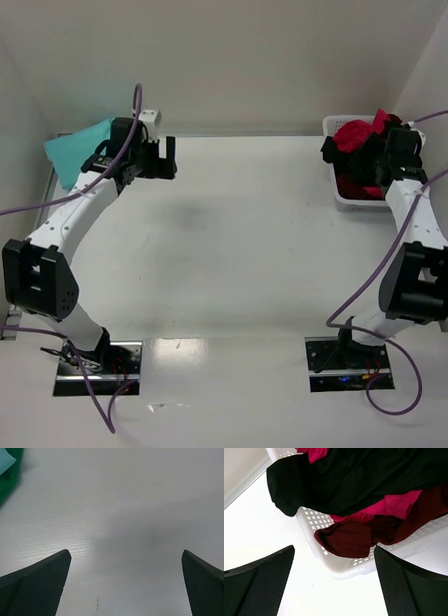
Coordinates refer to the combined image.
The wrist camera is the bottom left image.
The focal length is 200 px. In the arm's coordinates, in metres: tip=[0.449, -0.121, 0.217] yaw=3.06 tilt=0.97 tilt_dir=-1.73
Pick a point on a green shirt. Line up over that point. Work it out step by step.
Green shirt: pixel (1, 485)
Where the gripper would land: (116, 549)
Offset right in the image ~ -0.188 m
Offset up in the image ~ 0.103 m
Image right, in the arm's axes = (cos(yaw), sin(yaw)) = (cos(3.06), sin(3.06)) = (-0.997, 0.082)
Image up, in the arm's axes = (-sin(yaw), cos(yaw)) = (-0.082, -0.997)
Move = offset right * image right + offset up * image up = -0.188 * (-0.997, 0.082) + 0.103 * (-0.082, -0.997) = (0.179, -0.118) m
Goal = tip + move = (0.449, -0.121) + (0.179, -0.118) = (0.628, -0.239) m
Length of the move = sqrt(0.179**2 + (-0.118)**2) = 0.214 m
Lined up before moving (within 0.02 m)? 0.214 >= 0.02, so no
